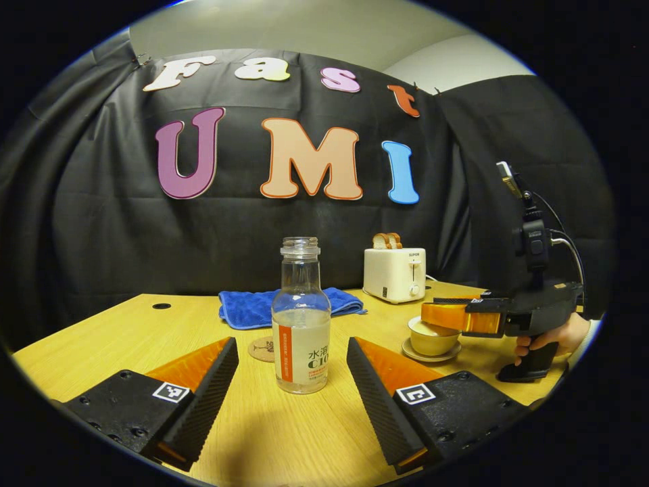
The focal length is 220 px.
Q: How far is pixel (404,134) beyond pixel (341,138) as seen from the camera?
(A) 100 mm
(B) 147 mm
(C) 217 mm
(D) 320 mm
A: (A) 100 mm
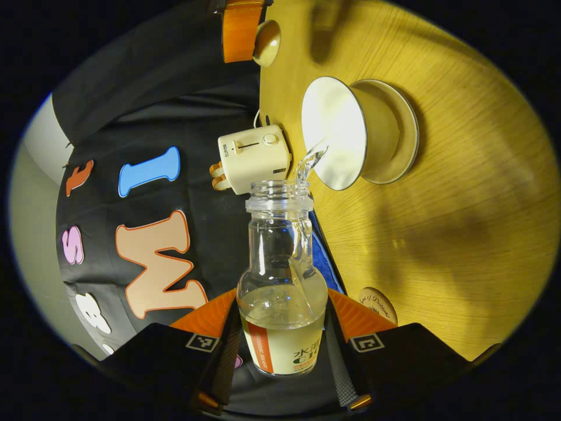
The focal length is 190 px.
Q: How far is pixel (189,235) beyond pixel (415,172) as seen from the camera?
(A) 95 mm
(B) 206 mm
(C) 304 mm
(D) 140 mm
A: (C) 304 mm
